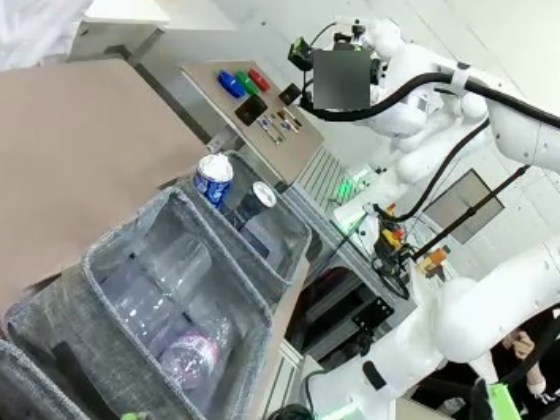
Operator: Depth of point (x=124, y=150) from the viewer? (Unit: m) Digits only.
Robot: 0.89
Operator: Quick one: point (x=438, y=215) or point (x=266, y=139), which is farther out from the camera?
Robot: point (x=438, y=215)
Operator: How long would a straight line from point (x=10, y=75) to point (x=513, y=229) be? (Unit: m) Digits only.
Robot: 3.18
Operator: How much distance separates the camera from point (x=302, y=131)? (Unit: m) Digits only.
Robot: 2.63
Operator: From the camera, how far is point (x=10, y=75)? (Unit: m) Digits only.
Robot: 0.77
